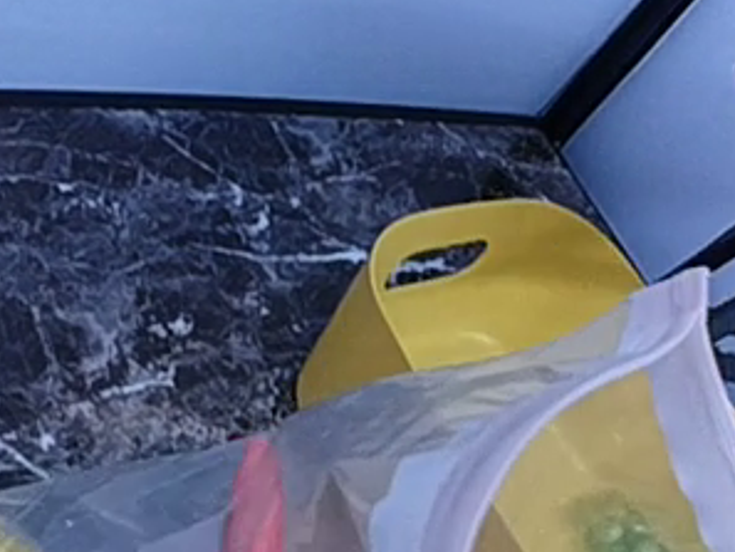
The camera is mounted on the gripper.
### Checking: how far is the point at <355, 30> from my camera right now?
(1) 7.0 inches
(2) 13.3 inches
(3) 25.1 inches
(3)

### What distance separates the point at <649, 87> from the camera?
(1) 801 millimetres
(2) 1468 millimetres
(1)

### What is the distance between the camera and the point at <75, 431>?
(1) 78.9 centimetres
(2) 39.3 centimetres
(2)

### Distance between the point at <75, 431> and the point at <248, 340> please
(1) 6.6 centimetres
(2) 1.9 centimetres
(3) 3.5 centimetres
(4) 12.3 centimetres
(4)

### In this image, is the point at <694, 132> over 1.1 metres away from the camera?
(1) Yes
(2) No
(2)

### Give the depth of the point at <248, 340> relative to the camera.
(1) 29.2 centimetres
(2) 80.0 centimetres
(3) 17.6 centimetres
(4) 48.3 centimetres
(4)

